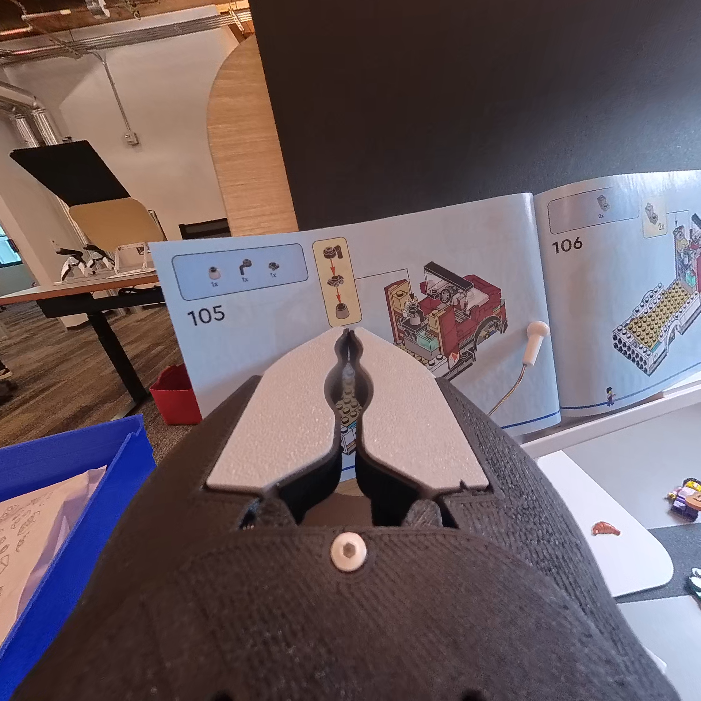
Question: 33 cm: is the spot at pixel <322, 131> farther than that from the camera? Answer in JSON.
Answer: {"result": false}

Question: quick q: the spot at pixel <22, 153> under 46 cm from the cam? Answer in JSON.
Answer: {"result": false}

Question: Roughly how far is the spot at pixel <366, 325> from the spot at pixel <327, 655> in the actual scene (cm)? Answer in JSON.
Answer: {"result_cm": 11.8}

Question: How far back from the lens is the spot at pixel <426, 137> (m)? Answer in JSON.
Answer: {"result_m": 0.145}

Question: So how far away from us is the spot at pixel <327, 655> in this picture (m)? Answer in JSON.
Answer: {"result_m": 0.039}

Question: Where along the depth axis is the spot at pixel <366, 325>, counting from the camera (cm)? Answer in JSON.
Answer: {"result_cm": 14.4}

